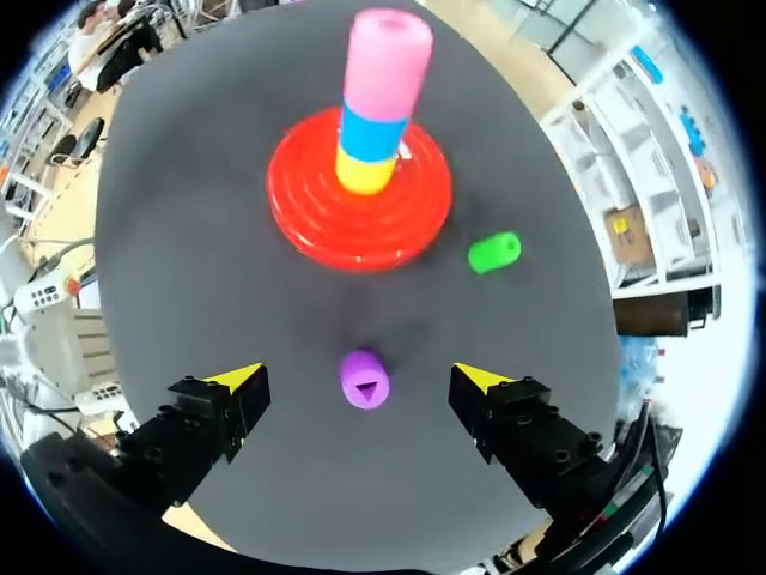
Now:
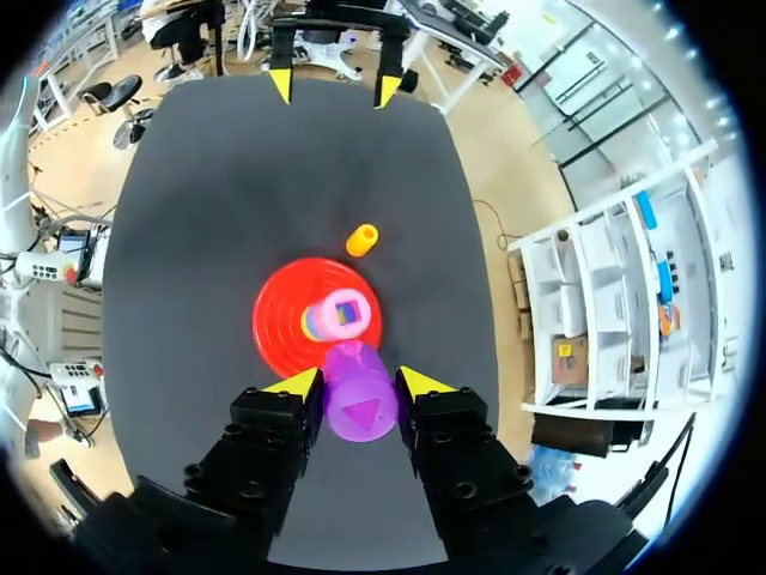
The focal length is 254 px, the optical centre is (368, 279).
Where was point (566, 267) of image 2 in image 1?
[593, 139]
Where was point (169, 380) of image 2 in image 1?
[182, 336]
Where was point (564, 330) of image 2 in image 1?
[614, 201]
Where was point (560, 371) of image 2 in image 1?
[622, 249]
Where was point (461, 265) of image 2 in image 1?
[500, 101]
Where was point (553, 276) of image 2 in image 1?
[584, 149]
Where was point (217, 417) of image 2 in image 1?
hidden
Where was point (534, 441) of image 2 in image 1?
[618, 332]
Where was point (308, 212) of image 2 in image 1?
[306, 83]
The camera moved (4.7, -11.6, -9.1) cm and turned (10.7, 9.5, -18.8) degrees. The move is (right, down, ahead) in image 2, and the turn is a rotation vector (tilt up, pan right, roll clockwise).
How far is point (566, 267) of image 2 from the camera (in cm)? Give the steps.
Match in image 1: (593, 139)
Lens distortion: too large to triangulate
Depth by eye ≈ 118.9 cm
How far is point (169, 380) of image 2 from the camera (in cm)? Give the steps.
Match in image 1: (182, 336)
Lens distortion: too large to triangulate
Depth by eye ≈ 24.4 cm
